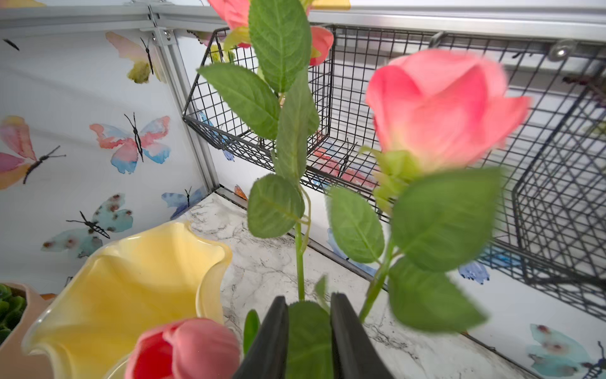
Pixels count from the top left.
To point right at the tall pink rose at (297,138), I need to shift 1 centimetre to the left and 6 centimetres up.
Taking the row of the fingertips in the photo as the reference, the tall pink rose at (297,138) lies above it.
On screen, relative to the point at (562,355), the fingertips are higher.
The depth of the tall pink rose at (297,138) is 12 centimetres.
